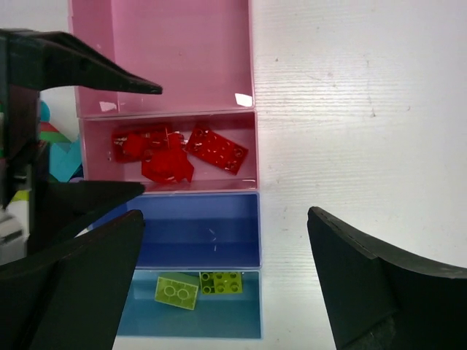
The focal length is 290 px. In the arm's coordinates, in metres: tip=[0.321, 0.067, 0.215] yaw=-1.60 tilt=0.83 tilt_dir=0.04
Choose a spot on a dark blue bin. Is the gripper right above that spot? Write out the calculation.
Dark blue bin: at (198, 240)
Spot straight below the gripper: (240, 191)
Gap right in the picture ≈ -0.055 m
Gap up in the picture ≈ -0.065 m
Picture right, in the arm's axes = (cos(yaw), sin(yaw)) = (cos(-1.60), sin(-1.60)) = (-0.029, -1.000)
Picture up, in the arm's axes = (-sin(yaw), cos(yaw)) = (1.000, -0.029)
Move = gap right × picture right + gap up × picture up = -0.055 × (-0.029, -1.000) + (-0.065) × (1.000, -0.029) = (-0.063, 0.057) m
New position = tip + move = (0.321, 0.067) + (-0.063, 0.057) = (0.258, 0.124) m
Distance to move = √((-0.063)² + 0.057²) = 0.085 m
Lined up (within 0.02 m)? 0.085 ≥ 0.02, so no
